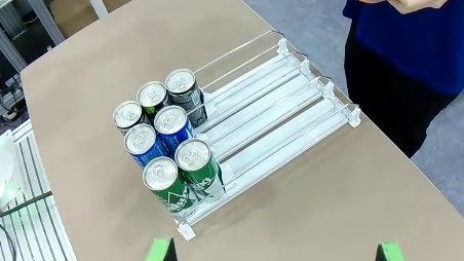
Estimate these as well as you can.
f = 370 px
[request] the depth at the blue can located at (143, 143)?
[reply] 523 mm.
[request] Confirm or deny: the green can located at (200, 169) is wider than 69 mm.
[reply] No.
[request] Which has the lower depth value, the rack located at (271, 104) or the green can located at (200, 169)?
[reply] The green can.
